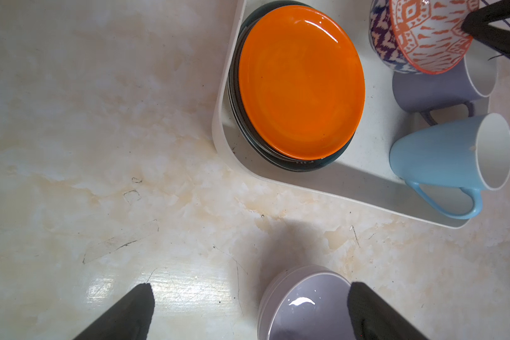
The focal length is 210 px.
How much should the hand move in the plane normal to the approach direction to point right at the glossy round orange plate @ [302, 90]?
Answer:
Aligning the claw with the glossy round orange plate @ [302, 90] in the gripper's own frame takes 2.6 inches right and 2.6 inches up.
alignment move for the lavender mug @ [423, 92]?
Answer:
Approximately 10.0 inches right and 2.3 inches up.
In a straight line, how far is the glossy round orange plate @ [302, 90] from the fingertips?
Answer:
Approximately 8.4 inches.
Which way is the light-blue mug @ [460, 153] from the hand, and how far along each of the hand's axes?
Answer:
The fingertips need to go 9.6 inches right, 0.2 inches up and 6.3 inches forward.
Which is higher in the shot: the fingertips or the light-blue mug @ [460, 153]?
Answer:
The light-blue mug @ [460, 153] is higher in the shot.
